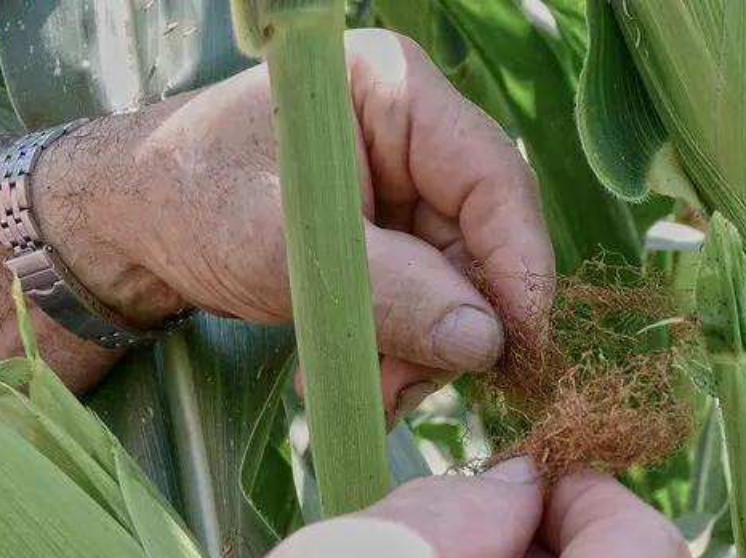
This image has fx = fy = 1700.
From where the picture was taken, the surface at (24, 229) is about 45 centimeters away.
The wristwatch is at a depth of 45 centimeters.
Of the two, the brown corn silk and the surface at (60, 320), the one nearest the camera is the brown corn silk.
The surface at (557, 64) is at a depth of 55 centimeters.
